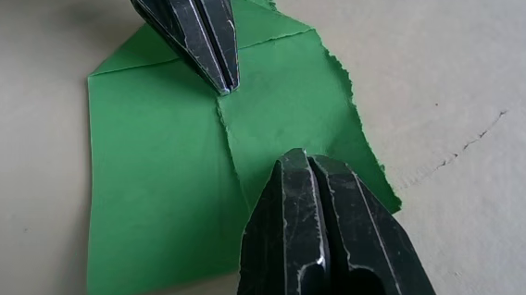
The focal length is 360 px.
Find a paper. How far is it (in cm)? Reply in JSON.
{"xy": [184, 156], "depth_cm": 10.8}
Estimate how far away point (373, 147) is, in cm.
10.9
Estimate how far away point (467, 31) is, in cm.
13.0
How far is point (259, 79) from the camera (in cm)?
12.3
